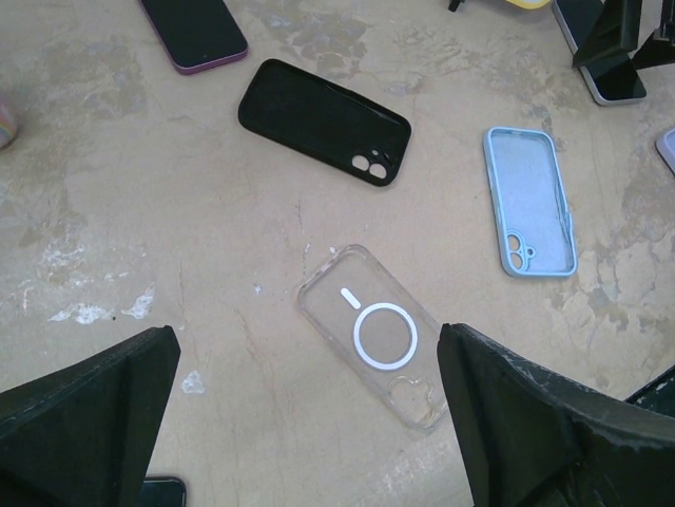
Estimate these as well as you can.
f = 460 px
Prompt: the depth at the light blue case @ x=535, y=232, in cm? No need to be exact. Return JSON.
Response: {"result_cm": 43}

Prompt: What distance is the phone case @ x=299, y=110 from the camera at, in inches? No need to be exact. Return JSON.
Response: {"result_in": 16}

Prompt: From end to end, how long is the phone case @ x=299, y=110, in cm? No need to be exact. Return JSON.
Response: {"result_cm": 15}

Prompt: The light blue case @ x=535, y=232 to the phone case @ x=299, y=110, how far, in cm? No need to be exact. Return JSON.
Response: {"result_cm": 25}

